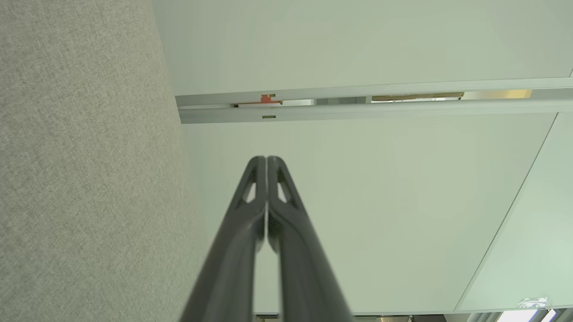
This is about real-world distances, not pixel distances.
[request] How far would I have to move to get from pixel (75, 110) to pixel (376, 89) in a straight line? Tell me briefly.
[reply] Estimated: 0.679 metres.
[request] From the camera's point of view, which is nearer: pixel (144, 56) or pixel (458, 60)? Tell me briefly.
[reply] Pixel (144, 56) is closest.
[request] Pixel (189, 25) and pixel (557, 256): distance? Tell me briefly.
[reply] My estimate is 1.427 metres.
